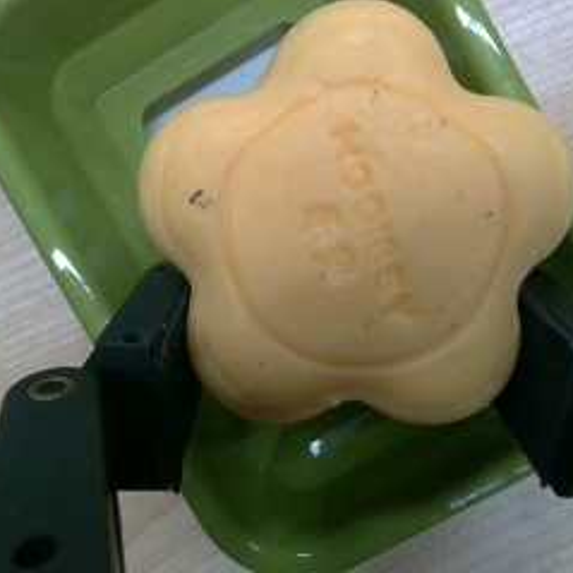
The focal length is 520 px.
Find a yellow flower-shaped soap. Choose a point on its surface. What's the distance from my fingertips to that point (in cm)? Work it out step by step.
Where the fingertips would meet: at (334, 294), depth ≈ 11.2 cm
Yellow flower-shaped soap: at (360, 190), depth ≈ 6.3 cm
Ahead = object depth - fingertip depth = 6.3 - 11.2 = -4.9 cm
Right of the fingertips ≈ -0.1 cm
Down from the fingertips ≈ -1.3 cm
Total distance = √(ahead² + right² + down²) = √((-4.9)² + (-0.1)² + (-1.3)²) = 5.1 cm
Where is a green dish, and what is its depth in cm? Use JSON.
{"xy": [310, 492], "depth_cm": 12.3}
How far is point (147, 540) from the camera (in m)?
0.14
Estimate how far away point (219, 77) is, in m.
0.13
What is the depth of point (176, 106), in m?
0.13
